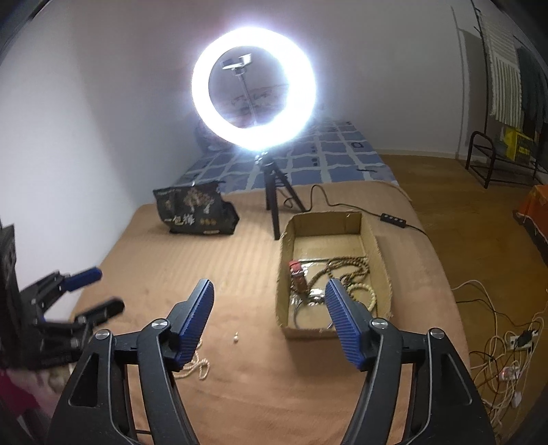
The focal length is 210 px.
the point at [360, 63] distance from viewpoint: 108.9 centimeters.
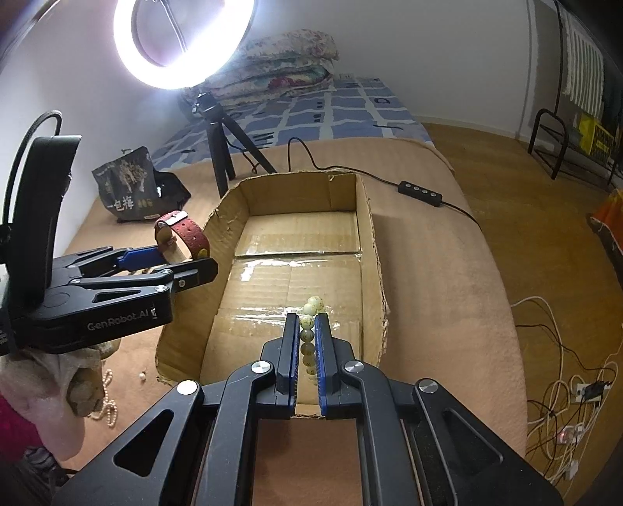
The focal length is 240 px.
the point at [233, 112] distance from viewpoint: 85.6 centimeters.
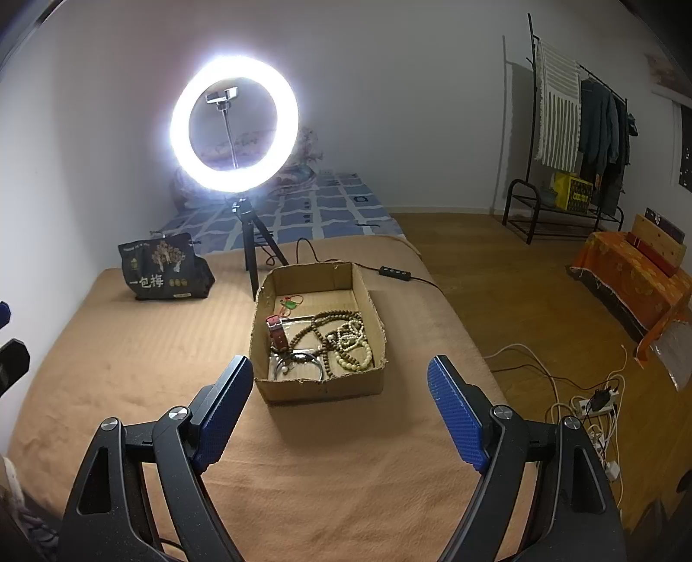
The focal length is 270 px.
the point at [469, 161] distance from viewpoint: 163.0 centimeters.
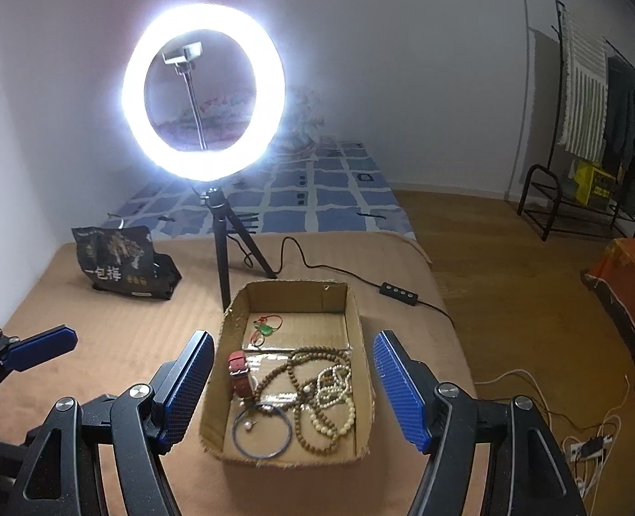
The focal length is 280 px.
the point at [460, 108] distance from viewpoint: 137.0 centimeters.
